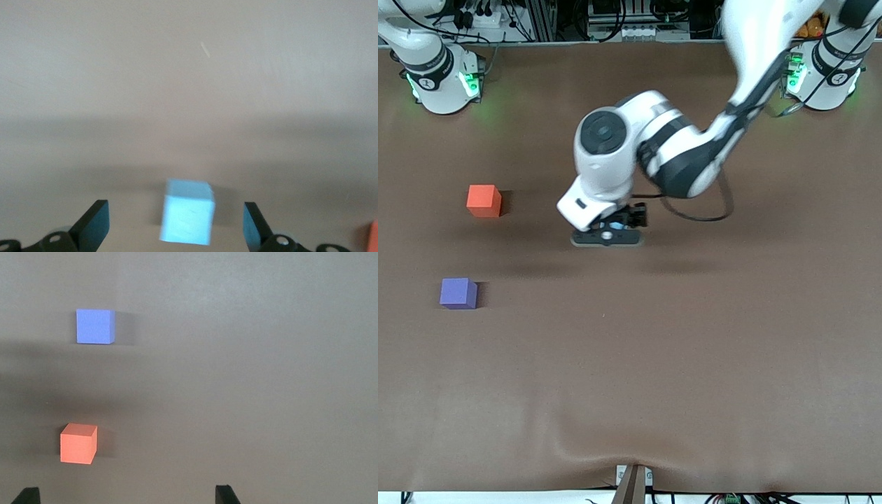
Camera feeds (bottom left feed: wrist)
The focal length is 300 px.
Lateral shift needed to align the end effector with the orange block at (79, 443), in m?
From here, 0.120 meters left.
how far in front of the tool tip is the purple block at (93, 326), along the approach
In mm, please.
It's 381 millimeters.
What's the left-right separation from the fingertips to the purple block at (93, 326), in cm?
8.1 centimeters left, more or less.
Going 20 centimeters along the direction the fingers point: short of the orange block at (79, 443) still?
Yes.
